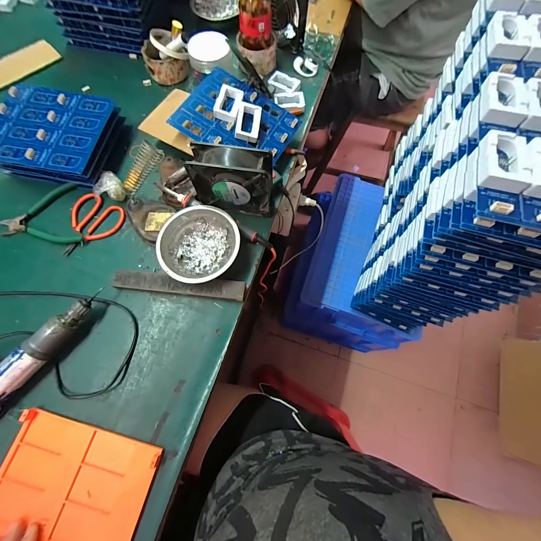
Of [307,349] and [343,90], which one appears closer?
[343,90]

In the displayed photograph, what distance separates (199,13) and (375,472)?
0.898 m

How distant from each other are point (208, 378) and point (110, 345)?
6.48 inches

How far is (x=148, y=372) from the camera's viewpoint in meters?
0.384

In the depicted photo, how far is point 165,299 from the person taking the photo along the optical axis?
1.367ft

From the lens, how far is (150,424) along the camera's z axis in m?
0.362

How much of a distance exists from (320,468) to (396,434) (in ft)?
3.928

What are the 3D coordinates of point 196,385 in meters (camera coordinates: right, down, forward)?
(-0.106, 0.165, 0.374)

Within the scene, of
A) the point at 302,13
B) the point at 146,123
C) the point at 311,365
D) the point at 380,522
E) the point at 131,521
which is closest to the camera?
the point at 380,522

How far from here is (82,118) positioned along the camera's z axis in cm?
45.5

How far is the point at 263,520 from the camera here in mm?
210

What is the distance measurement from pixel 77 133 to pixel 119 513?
57.1 cm

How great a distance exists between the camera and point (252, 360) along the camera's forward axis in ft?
3.952

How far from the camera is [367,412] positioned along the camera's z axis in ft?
3.965

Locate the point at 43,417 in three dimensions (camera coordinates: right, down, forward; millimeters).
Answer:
(-318, 205, 364)

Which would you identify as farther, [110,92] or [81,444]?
[110,92]

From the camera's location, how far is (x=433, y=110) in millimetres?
483

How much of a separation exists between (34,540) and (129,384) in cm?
18.6

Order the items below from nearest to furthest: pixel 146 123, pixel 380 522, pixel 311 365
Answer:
pixel 380 522 → pixel 146 123 → pixel 311 365

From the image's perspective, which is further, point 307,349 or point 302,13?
point 307,349

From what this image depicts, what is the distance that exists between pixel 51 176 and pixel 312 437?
0.636m

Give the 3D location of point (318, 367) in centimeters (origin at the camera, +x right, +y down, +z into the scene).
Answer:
(21.4, 43.7, 117.1)

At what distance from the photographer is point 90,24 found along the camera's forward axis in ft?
1.831
